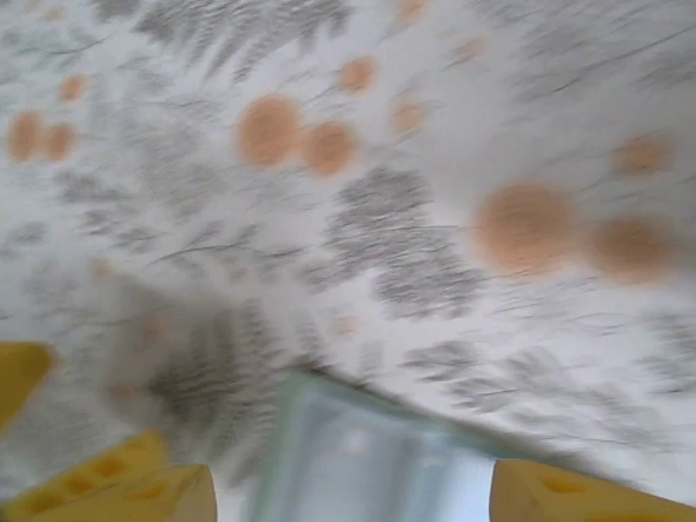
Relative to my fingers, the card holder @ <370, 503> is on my right.
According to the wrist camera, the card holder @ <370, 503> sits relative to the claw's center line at 0.119 m down.
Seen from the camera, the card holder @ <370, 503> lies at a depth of 0.239 m.
